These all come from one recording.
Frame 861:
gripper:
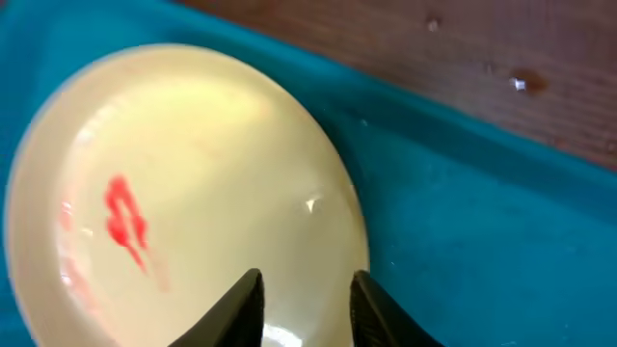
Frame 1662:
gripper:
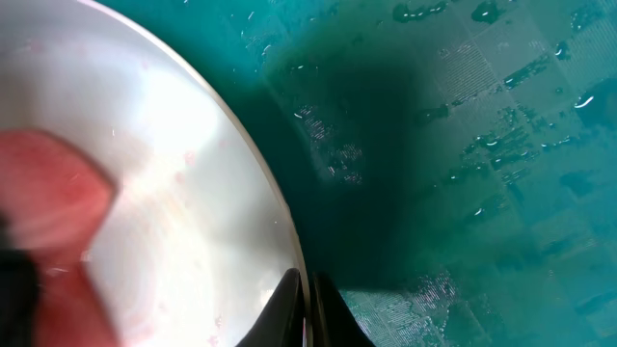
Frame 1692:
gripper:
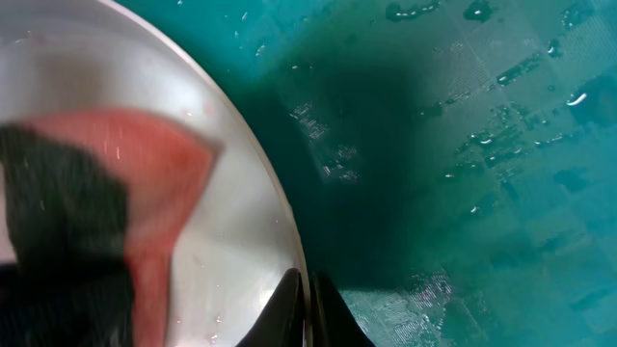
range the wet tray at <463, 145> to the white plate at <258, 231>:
2.5 inches.
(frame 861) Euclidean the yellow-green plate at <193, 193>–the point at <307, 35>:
3.6 inches.
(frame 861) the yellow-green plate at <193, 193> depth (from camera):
6.0 inches.
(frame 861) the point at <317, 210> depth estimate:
5.5 inches.
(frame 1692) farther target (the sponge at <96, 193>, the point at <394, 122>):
The sponge at <96, 193>.
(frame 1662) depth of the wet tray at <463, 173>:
3.2 inches.
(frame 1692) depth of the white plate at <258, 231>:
3.8 inches.
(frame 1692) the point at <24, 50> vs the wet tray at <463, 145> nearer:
The wet tray at <463, 145>.
